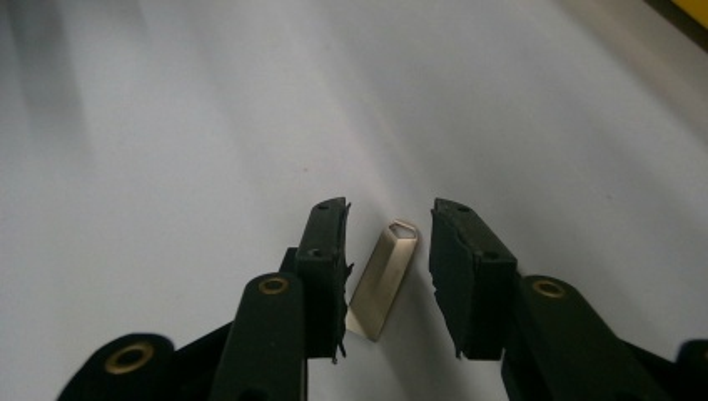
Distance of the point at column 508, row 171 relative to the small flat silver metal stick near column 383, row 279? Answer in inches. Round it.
2 inches

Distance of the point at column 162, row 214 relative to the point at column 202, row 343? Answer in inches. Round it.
3 inches

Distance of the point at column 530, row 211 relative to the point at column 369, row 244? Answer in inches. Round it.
2 inches

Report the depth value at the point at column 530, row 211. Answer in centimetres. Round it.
12 centimetres

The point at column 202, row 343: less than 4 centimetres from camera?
No

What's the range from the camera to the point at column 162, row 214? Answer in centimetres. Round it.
13 centimetres

